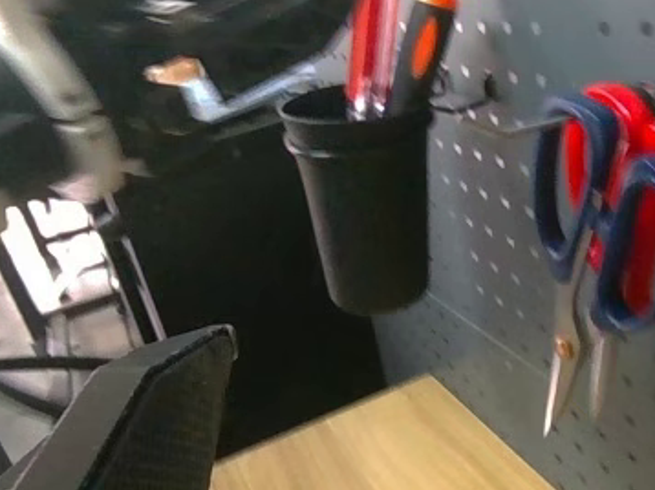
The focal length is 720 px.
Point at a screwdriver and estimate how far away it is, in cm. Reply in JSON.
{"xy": [436, 2], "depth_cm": 32.9}
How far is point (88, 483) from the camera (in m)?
0.065
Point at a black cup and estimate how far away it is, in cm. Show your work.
Location: (363, 167)
Edges: (309, 208), (426, 186)
Size in pixels = √((426 − 309)² + (208 − 186)²) = 119 px
True size ≈ 6.2 cm
Depth = focal length × true size ÷ size in pixels = 720 × 6.2 ÷ 119 = 37.5 cm
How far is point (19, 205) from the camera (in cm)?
20.9
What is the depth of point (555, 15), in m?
0.299
